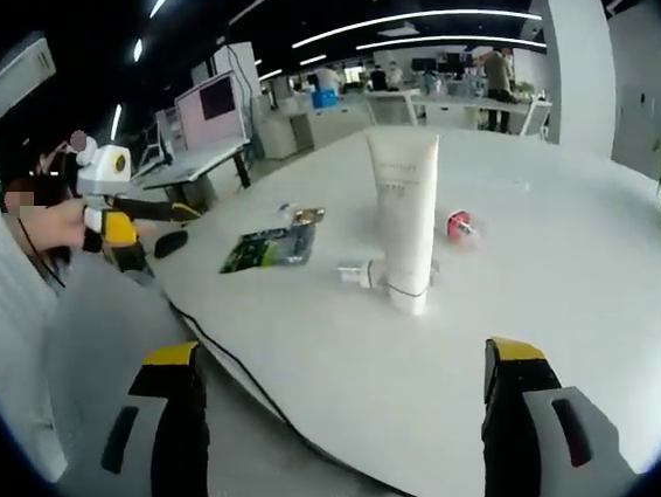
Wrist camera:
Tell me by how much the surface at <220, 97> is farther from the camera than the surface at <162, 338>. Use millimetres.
355
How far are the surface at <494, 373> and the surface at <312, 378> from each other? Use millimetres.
187
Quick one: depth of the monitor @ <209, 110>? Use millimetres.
667
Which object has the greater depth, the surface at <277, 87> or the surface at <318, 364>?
surface at <277, 87>
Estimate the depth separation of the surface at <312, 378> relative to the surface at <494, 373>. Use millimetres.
149
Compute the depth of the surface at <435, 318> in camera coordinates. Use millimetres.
243
